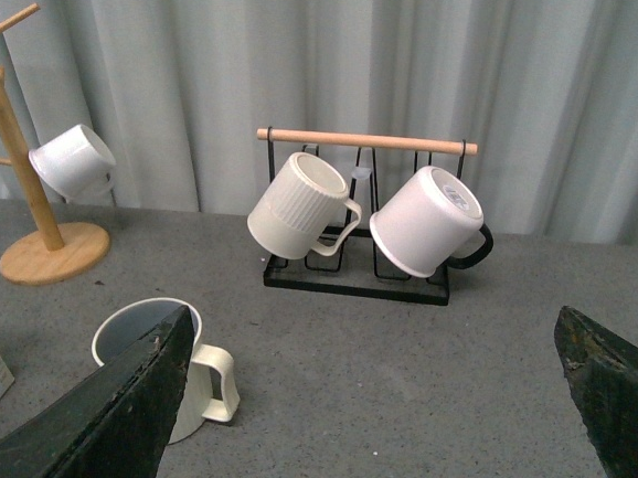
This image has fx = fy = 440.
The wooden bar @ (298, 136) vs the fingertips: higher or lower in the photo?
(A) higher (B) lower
(A) higher

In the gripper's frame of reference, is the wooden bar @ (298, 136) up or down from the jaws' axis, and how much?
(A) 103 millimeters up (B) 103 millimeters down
(B) 103 millimeters down

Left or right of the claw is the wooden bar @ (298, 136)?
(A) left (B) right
(A) left

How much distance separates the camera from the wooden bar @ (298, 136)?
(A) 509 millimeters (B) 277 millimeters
(A) 509 millimeters

